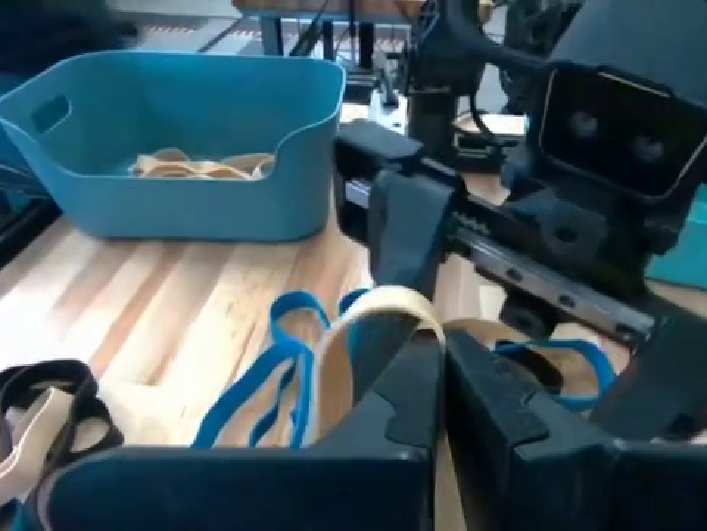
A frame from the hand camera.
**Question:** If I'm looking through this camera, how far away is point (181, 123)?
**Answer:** About 55.8 cm.

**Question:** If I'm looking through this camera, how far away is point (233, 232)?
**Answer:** About 44.0 cm.

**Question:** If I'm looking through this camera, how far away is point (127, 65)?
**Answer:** About 52.5 cm.

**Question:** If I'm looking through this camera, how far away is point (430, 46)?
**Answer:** About 46.9 cm.

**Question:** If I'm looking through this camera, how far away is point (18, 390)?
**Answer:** About 30.3 cm.

